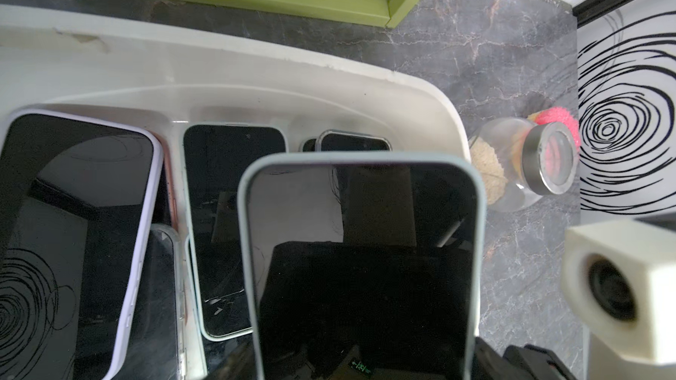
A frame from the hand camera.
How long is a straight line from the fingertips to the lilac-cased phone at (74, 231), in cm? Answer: About 18.3 centimeters straight-line.
